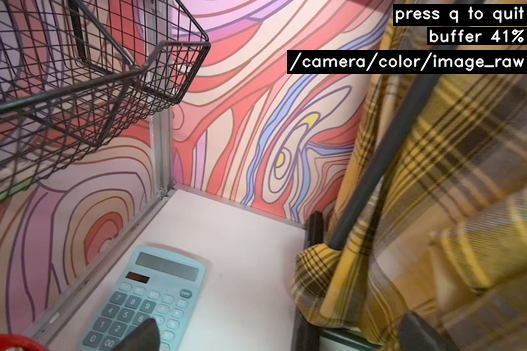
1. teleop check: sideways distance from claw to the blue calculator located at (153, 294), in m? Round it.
0.17 m left.
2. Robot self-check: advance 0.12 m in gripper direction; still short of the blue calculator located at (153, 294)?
Yes.
